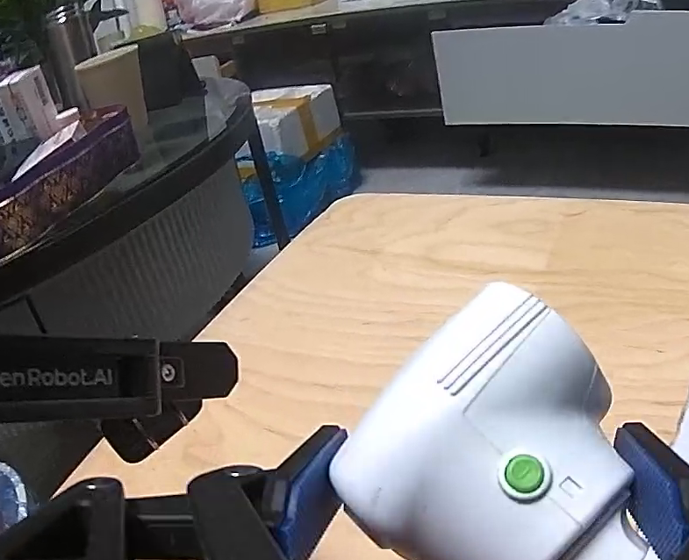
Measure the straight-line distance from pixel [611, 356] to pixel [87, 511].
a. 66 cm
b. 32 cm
b
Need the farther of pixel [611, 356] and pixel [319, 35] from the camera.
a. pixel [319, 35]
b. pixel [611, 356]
a
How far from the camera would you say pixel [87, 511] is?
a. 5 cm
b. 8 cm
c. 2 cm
b
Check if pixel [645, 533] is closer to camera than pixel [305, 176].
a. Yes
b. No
a
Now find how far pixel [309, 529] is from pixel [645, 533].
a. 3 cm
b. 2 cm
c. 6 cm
c
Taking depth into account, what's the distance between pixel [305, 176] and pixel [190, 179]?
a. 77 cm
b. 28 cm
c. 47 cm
a
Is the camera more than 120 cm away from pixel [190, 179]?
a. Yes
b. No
b
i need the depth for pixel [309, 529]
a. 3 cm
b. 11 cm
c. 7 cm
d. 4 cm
b
